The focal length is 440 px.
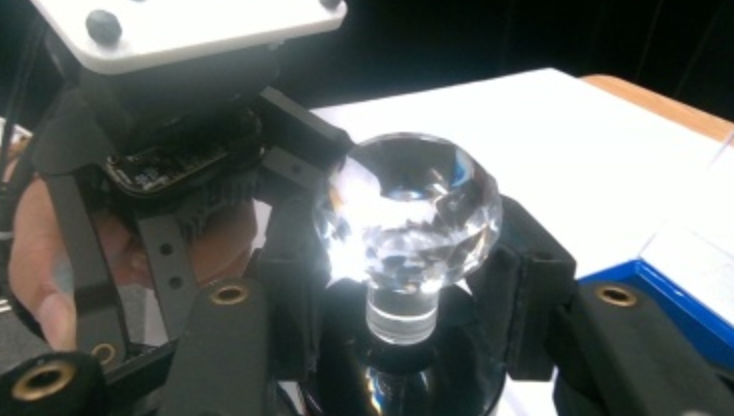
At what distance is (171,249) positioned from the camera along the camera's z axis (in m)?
0.119

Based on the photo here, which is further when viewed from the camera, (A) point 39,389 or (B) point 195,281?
(B) point 195,281

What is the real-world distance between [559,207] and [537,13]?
3.868ft

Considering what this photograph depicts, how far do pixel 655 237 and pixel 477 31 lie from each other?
42.28 inches

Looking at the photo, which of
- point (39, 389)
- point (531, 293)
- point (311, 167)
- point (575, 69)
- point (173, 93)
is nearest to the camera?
point (39, 389)

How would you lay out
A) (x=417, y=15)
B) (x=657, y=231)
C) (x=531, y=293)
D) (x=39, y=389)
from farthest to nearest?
(x=417, y=15) → (x=657, y=231) → (x=531, y=293) → (x=39, y=389)

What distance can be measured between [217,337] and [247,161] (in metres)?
0.090

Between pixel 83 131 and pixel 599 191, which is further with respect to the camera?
pixel 599 191

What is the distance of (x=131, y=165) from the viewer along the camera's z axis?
12.1 centimetres

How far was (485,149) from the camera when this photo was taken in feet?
1.312

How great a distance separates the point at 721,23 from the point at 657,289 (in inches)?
52.28

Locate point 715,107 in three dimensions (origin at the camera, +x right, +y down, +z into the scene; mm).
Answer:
(1015, -295, 1275)

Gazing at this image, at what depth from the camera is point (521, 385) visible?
210mm

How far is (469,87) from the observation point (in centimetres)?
52.0

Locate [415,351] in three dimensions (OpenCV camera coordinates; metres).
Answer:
(0.010, 0.029, 0.087)

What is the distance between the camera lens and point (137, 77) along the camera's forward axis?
0.097m

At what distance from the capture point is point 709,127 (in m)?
0.466

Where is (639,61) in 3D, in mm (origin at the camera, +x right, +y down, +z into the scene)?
(817, -442, 1311)

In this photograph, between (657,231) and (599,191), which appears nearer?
(657,231)

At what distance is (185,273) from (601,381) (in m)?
0.098

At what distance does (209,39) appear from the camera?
85 millimetres

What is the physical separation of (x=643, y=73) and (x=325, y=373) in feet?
5.120

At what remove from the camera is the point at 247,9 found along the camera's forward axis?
9.3 cm
